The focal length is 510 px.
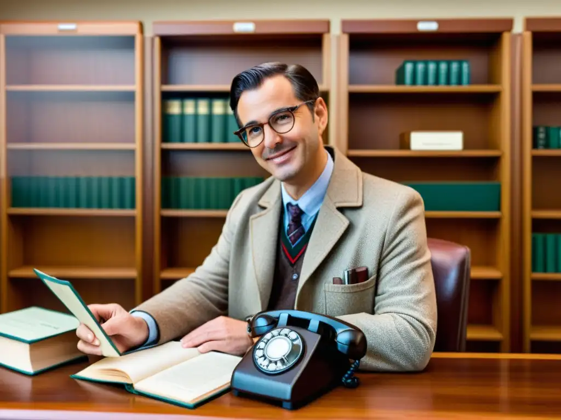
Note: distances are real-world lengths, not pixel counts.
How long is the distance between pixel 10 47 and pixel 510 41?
308 centimetres

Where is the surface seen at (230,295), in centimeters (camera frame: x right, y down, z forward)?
(-16, 27, 164)

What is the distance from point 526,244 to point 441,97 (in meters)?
1.06

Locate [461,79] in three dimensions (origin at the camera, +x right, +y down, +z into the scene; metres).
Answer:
(1.08, -0.78, 3.07)

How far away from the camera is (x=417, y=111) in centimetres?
336

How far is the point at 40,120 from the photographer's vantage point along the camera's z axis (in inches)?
137

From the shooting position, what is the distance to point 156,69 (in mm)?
3109

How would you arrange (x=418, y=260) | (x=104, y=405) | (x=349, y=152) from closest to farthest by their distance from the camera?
(x=104, y=405), (x=418, y=260), (x=349, y=152)

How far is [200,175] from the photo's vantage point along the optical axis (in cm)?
347

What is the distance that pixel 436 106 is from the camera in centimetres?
335

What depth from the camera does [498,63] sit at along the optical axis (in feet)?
10.2

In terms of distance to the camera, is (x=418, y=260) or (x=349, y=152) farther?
(x=349, y=152)

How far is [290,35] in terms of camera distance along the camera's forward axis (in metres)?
3.13

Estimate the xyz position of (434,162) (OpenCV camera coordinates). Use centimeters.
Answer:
(101, -31, 337)

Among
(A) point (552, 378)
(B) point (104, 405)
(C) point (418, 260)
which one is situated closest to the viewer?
(B) point (104, 405)

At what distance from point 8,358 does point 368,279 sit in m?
0.89

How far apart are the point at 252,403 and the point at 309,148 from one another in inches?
32.2

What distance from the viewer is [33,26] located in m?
3.10

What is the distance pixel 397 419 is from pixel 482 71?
300 centimetres

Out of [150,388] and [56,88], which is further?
[56,88]

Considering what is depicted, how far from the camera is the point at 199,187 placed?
3.24 meters

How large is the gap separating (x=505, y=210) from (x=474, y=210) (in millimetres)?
173

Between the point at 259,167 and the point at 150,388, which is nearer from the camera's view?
the point at 150,388
